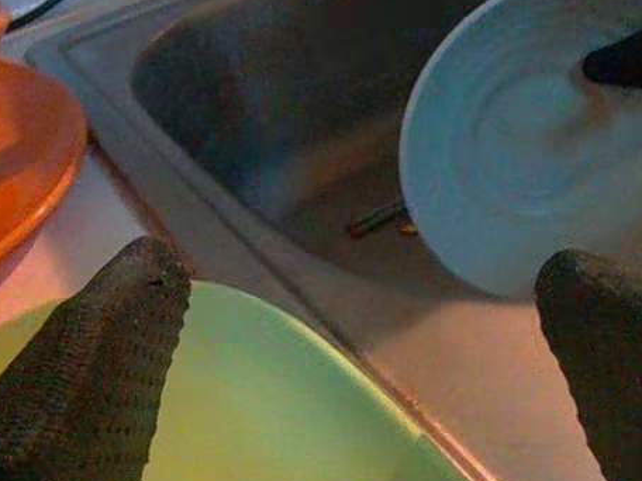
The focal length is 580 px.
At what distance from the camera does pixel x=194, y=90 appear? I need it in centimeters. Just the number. 38.2
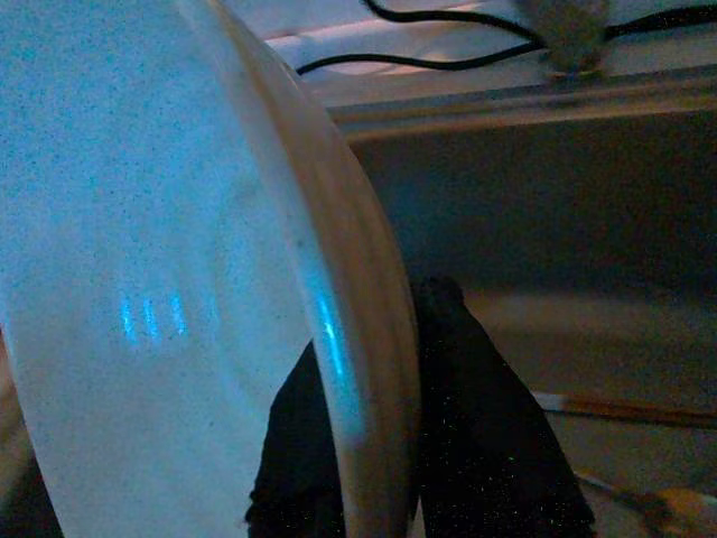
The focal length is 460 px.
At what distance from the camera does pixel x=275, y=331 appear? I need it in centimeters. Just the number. 13.9
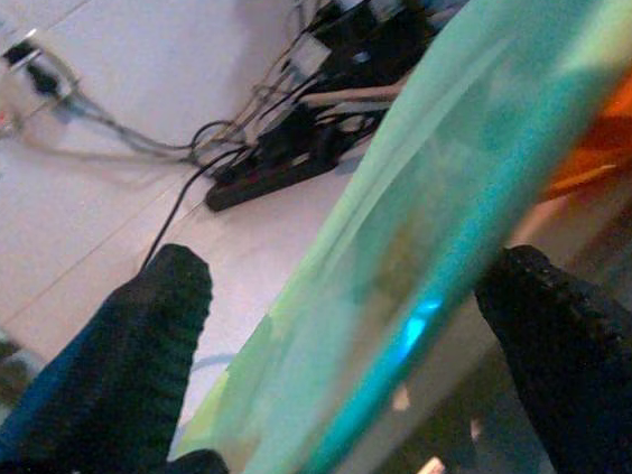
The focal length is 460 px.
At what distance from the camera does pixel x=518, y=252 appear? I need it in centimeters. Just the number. 8.5
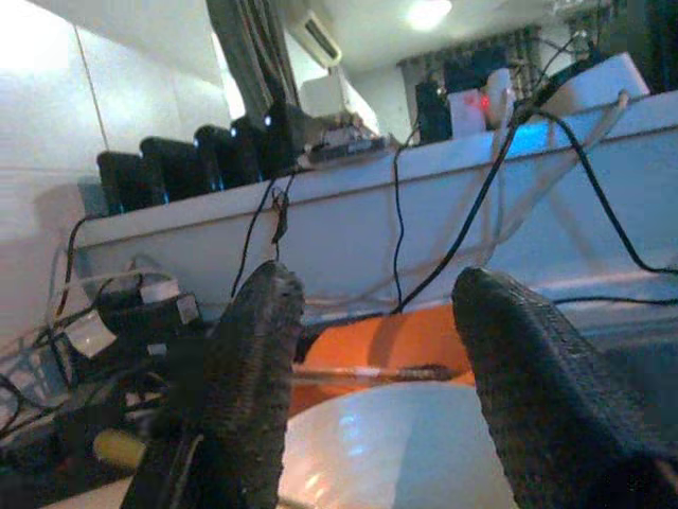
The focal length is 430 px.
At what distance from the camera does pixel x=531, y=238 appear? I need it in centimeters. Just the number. 51.7
